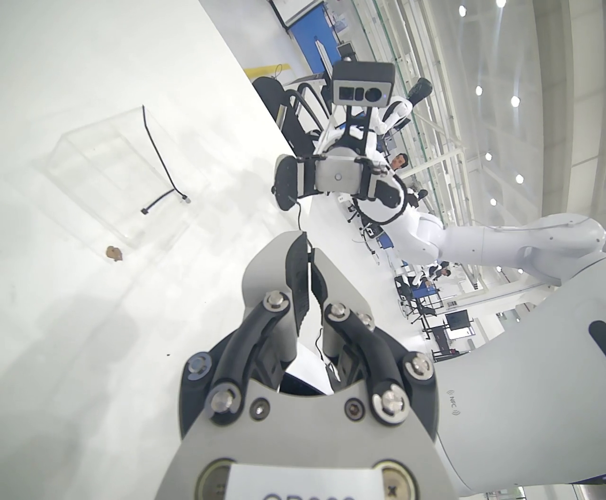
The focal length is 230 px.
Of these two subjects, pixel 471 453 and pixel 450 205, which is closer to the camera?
pixel 471 453

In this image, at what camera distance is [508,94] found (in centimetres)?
358.8

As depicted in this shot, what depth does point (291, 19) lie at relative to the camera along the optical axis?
13.253ft

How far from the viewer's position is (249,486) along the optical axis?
0.04 metres

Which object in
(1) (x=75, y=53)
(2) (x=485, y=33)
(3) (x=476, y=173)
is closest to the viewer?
(1) (x=75, y=53)

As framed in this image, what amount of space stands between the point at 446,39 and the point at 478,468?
240.77 inches

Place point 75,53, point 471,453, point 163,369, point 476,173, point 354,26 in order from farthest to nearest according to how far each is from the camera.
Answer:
1. point 476,173
2. point 354,26
3. point 471,453
4. point 75,53
5. point 163,369

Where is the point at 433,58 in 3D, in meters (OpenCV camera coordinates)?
(2.504, -3.830, 4.240)

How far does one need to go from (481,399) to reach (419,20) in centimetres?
610.5

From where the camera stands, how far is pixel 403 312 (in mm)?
4889

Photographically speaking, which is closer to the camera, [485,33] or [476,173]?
[485,33]

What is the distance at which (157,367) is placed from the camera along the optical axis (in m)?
0.18

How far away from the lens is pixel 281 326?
0.281ft

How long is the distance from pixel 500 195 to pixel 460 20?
363.7 centimetres

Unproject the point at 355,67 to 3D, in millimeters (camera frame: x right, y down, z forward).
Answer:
(50, -193, 232)

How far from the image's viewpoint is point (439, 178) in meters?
5.40

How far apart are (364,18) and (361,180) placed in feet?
19.61

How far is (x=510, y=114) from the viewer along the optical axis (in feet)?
12.37

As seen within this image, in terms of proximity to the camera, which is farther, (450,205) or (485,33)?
(450,205)

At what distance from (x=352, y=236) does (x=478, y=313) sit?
423.9 cm

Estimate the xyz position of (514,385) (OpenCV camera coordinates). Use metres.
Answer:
(0.305, 0.201, 0.309)

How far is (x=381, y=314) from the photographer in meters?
3.64

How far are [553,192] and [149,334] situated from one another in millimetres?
5816
